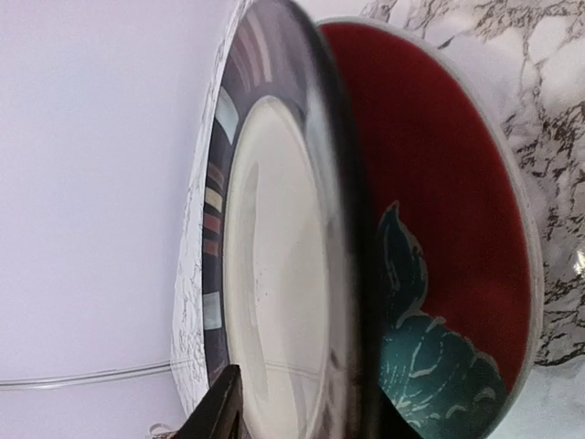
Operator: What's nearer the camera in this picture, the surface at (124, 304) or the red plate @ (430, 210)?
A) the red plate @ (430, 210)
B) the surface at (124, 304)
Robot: A
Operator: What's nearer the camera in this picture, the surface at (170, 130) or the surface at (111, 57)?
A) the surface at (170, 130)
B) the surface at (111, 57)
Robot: B
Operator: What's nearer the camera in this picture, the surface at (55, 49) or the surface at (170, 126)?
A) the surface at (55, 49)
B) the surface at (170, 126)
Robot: A
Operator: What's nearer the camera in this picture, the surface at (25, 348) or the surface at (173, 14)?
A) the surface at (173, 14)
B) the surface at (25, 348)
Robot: A
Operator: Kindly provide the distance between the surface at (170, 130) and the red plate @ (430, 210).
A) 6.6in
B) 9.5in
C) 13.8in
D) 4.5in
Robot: C
